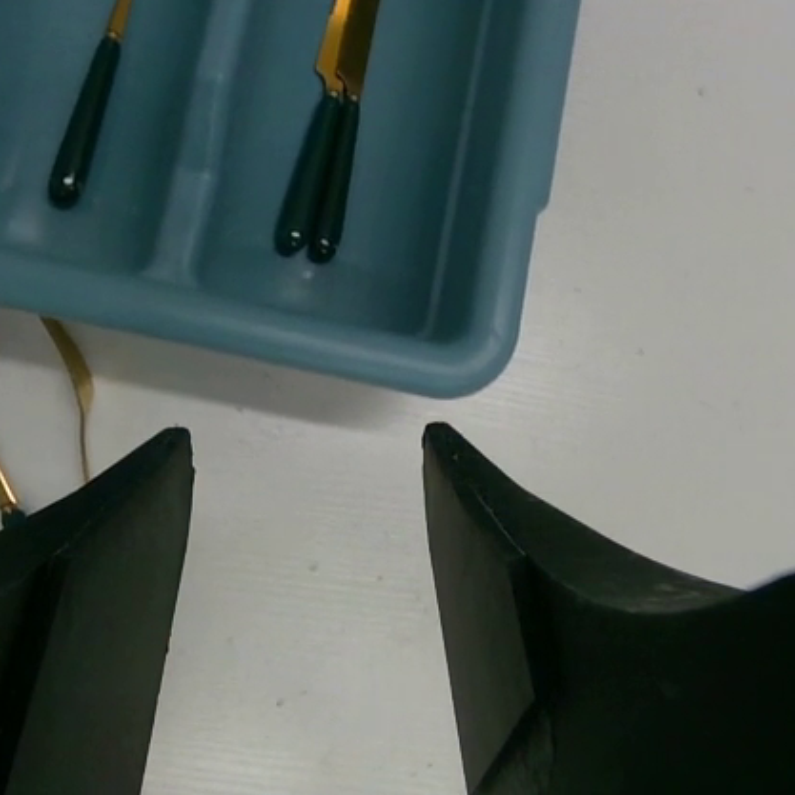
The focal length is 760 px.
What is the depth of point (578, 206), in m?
0.398
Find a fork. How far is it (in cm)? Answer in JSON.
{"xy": [86, 119], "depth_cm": 35.0}
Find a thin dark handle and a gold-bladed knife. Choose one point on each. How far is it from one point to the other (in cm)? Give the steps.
Thin dark handle: at (69, 176), depth ≈ 34.5 cm
Gold-bladed knife: at (315, 204), depth ≈ 36.4 cm
Offset in the image plane ≈ 11.3 cm
Depth offset = 36.4 - 34.5 = 1.9 cm
Distance = sqrt(offset in the image plane^2 + depth offset^2) = sqrt(11.3^2 + 1.9^2) = 11.5 cm
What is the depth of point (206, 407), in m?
0.358
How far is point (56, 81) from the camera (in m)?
0.354
